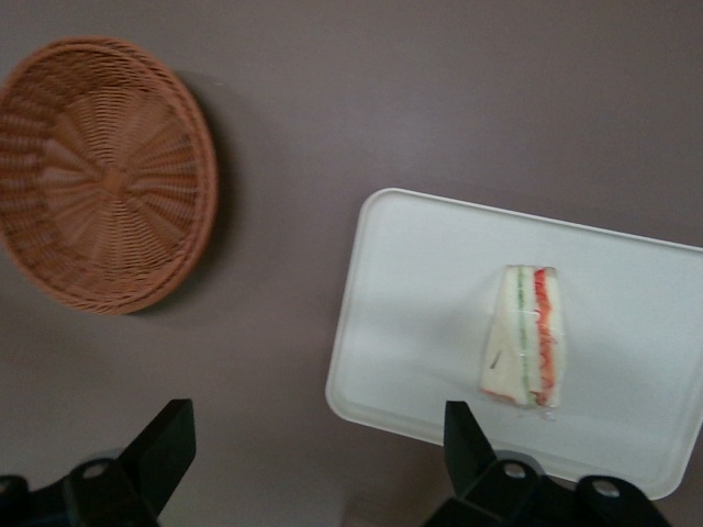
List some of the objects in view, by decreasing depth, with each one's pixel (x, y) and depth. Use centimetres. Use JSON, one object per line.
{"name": "brown wicker basket", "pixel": [109, 181], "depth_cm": 49.7}
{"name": "white plastic tray", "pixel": [424, 272], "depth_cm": 45.9}
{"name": "wrapped sandwich", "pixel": [525, 357], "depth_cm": 41.1}

